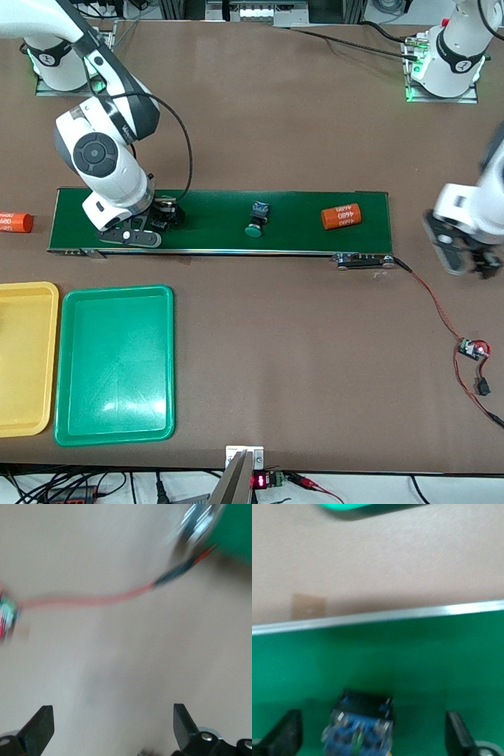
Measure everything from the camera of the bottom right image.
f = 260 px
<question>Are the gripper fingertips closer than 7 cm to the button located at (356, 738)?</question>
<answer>Yep</answer>
